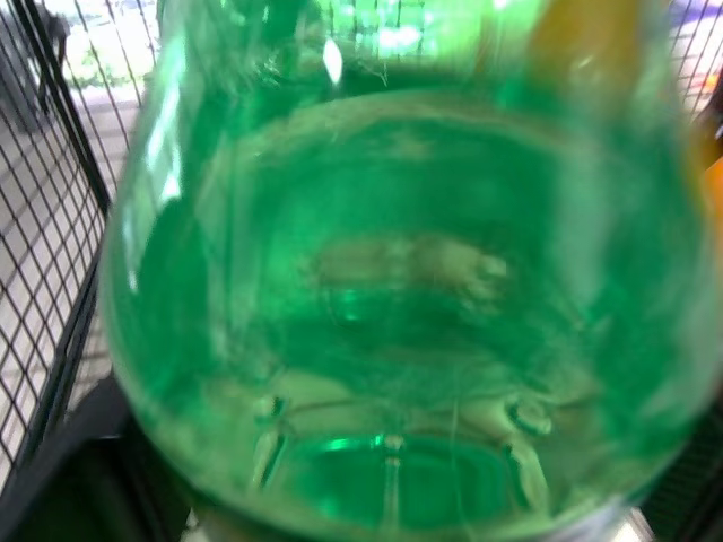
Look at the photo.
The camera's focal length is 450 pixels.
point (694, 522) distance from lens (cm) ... 6
